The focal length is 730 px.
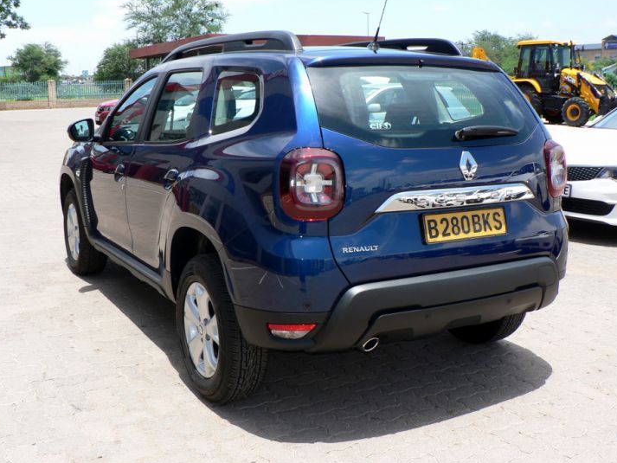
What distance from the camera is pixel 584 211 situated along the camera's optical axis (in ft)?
25.3

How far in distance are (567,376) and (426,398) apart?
0.90 meters

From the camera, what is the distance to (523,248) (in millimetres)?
3641

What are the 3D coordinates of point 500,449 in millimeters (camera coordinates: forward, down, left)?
(3320, 987, -869)

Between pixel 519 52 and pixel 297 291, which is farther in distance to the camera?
pixel 519 52

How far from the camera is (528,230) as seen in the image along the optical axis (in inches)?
144

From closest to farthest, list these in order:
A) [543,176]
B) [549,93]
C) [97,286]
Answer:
[543,176] < [97,286] < [549,93]

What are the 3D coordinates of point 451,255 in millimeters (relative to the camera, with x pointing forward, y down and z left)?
(3424, 113, -666)

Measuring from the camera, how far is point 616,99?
75.1 ft

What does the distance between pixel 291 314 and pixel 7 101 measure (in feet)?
151

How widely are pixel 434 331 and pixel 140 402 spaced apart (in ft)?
5.18

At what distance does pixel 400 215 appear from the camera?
3321 mm

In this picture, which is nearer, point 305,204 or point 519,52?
point 305,204

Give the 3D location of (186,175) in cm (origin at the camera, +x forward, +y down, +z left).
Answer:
(388, -30, 64)

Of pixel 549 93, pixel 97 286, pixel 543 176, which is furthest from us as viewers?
pixel 549 93

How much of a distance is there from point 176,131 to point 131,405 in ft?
5.08

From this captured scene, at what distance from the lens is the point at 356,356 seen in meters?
4.53

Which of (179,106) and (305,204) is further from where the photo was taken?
(179,106)

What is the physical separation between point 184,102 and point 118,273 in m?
2.63

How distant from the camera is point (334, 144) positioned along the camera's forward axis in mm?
3225

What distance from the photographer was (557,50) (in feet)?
75.9

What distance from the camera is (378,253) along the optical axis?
3.25m

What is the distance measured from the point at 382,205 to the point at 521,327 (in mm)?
2247
